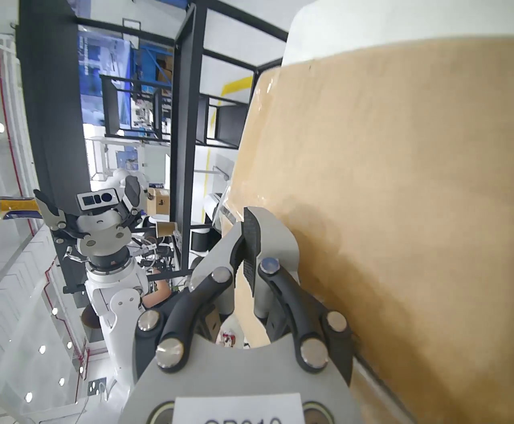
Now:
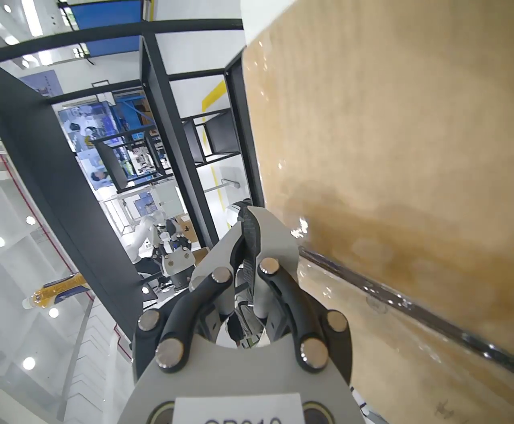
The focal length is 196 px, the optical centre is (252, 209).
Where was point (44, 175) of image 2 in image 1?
[45, 90]
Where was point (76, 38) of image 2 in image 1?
out of view
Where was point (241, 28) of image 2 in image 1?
[284, 40]
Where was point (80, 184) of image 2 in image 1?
[74, 112]
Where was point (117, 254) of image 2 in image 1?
hidden
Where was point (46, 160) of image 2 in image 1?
[52, 77]
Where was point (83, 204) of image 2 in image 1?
[69, 134]
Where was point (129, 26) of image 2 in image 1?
out of view
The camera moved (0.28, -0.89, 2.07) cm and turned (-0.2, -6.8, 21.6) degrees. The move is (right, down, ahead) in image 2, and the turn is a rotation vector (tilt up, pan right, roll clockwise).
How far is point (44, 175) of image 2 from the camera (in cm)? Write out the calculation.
In image 1: (45, 90)
Lens distortion: too large to triangulate
Estimated depth ≈ 41.6 cm
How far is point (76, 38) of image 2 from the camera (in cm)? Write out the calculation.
In image 1: out of view, so can't triangulate
Estimated depth ≈ 35.3 cm
